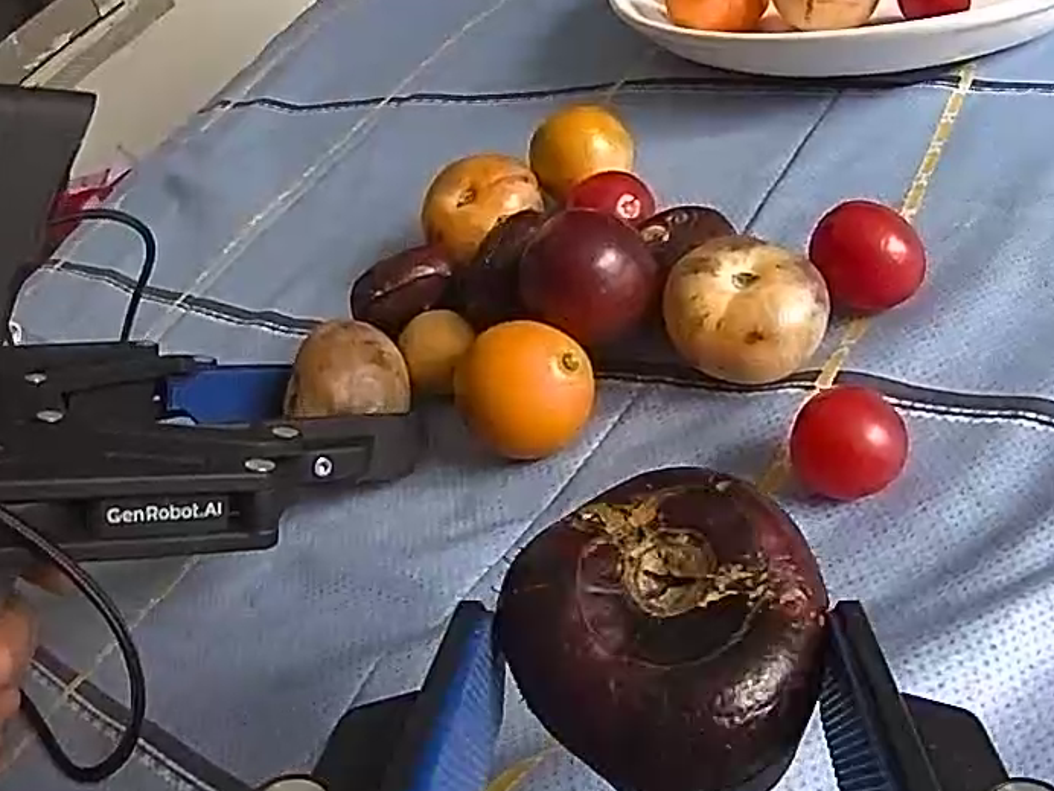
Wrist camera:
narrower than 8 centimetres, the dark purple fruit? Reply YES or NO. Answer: YES.
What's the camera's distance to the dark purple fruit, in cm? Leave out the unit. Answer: 11.1
